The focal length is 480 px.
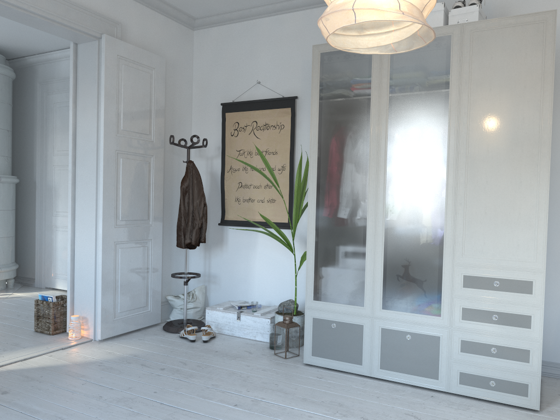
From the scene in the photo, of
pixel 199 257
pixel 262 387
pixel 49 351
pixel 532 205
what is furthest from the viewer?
pixel 199 257

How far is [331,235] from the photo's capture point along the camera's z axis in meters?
6.19

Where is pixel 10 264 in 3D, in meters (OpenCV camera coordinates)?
(-3.16, 0.53, 5.68)

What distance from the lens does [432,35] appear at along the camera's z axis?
4.56 ft

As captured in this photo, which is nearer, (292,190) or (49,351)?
(49,351)

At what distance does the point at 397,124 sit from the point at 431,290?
2048 millimetres

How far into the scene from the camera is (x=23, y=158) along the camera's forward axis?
6129mm

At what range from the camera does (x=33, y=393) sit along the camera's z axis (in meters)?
2.73

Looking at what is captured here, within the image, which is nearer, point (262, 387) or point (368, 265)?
point (262, 387)

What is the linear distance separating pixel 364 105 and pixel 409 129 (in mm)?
714

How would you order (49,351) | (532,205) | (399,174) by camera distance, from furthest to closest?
(399,174) > (49,351) > (532,205)

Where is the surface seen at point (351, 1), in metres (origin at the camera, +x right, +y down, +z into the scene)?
(0.19, -0.58, 1.29)

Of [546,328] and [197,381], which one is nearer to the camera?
[197,381]

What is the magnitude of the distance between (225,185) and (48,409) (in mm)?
2454

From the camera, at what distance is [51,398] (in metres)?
2.67

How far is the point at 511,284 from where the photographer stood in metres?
2.71

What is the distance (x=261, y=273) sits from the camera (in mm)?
4357

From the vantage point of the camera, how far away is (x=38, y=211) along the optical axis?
5899mm

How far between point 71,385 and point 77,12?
256cm

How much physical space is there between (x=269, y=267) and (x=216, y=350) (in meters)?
0.96

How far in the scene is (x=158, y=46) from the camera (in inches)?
168

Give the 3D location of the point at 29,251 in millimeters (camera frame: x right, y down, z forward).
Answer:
(-3145, 407, 6095)

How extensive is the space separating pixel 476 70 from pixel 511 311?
4.53ft
